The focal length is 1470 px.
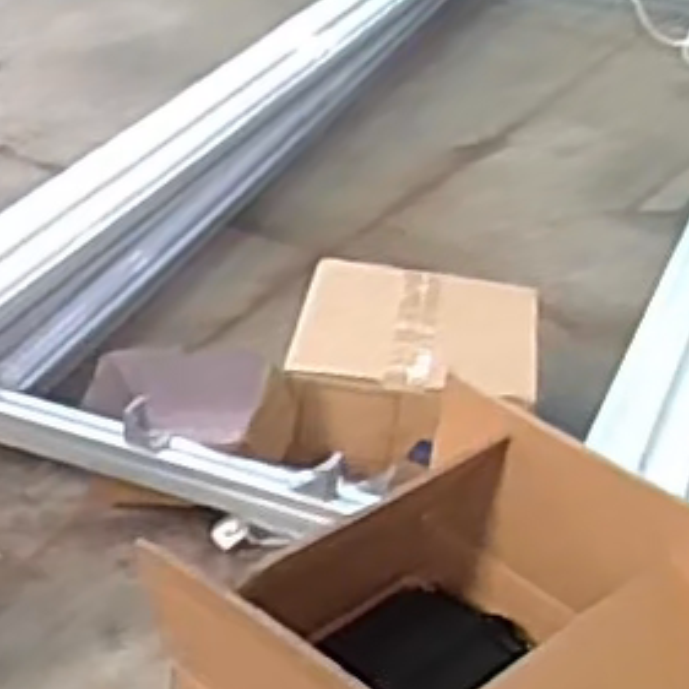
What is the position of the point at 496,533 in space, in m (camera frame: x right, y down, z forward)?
(0.115, 0.144, 1.133)

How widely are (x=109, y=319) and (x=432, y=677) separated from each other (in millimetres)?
865

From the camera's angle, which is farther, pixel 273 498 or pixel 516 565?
pixel 273 498

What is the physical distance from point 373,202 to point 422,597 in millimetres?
1363

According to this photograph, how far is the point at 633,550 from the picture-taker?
103.2 cm

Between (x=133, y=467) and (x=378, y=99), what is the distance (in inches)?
61.34

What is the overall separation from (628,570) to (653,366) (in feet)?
1.959

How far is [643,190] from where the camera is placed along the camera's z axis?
259.0 cm

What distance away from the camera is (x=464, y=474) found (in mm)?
1138

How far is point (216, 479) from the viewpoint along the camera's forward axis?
1452 millimetres

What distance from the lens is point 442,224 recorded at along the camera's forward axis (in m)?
2.447

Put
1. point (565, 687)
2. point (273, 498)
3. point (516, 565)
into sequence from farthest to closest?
point (273, 498), point (516, 565), point (565, 687)

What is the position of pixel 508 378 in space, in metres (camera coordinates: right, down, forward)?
(0.178, 0.039, 1.660)

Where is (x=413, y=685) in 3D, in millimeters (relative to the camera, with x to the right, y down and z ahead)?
(53, 257, 1110)

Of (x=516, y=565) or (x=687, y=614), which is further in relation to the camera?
(x=516, y=565)

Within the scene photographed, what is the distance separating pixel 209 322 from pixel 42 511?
1.538ft

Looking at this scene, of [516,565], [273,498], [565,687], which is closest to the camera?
[565,687]

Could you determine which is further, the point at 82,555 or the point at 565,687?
the point at 82,555

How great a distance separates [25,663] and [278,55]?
3.818 ft

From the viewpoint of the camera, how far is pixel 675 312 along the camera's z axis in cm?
170.5

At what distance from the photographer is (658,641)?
0.991 metres

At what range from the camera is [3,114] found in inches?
100.97

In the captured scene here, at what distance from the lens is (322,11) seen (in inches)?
99.71
